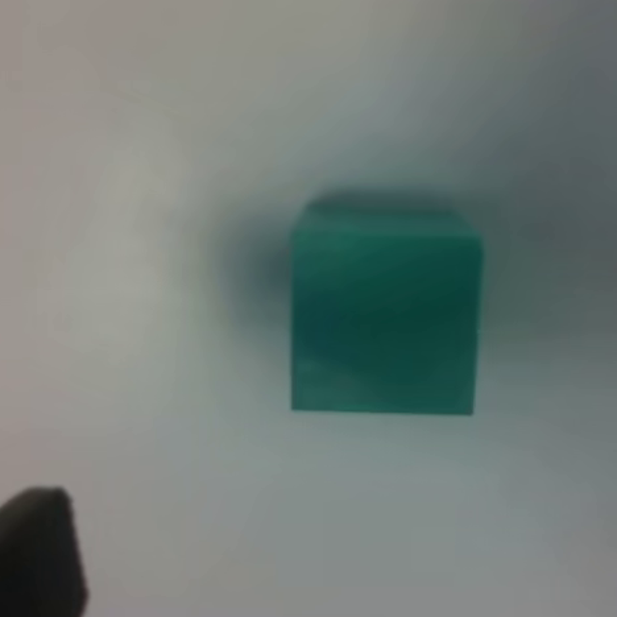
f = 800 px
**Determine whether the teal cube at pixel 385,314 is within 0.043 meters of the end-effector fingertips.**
no

